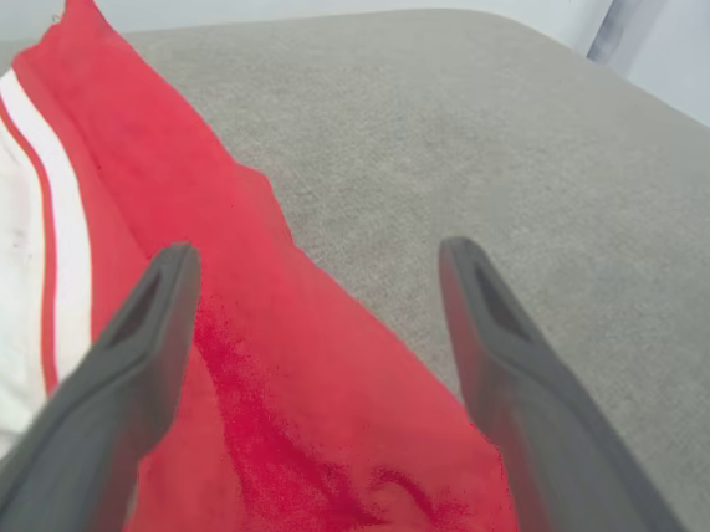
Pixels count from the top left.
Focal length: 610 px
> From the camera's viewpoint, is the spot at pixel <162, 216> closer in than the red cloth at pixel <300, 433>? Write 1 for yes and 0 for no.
0
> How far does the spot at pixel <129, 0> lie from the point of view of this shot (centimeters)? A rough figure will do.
56 centimeters.
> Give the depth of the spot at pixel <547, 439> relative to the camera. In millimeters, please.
71 millimeters.
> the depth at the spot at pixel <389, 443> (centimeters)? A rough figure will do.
15 centimeters.
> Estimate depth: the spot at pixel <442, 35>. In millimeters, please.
503 millimeters.
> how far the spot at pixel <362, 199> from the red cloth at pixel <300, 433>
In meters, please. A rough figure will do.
0.16 meters.
